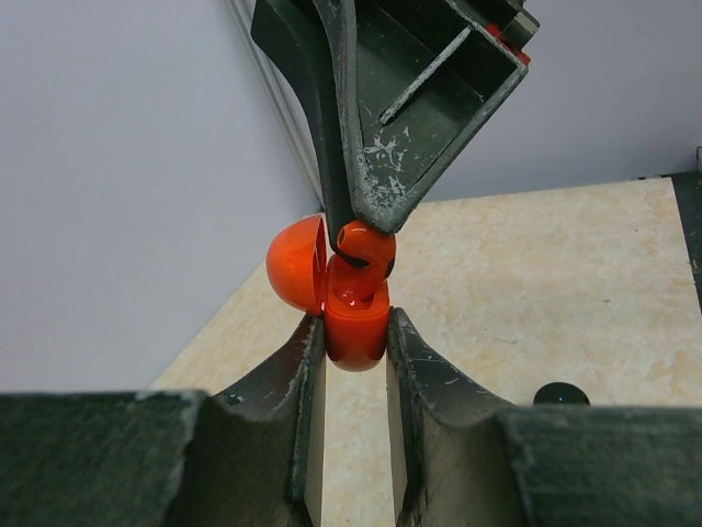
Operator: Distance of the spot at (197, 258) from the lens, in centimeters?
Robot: Approx. 75.1cm.
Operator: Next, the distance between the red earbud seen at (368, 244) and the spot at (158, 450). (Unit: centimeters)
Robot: Approx. 8.8cm.
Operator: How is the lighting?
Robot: The lighting is soft and fairly even, with a slightly dim, cool look on the wall.
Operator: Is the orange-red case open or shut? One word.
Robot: Open
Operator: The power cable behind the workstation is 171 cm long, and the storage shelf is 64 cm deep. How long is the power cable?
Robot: 171 cm
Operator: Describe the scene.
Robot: A dark gripper at the bottom of the view holds a small, glossy orange-red case between its jaws. A second dark gripper with worn, scratched paint reaches down from above to a small orange-red piece at the case. Behind them are a pale, mottled tabletop and a plain grey wall.
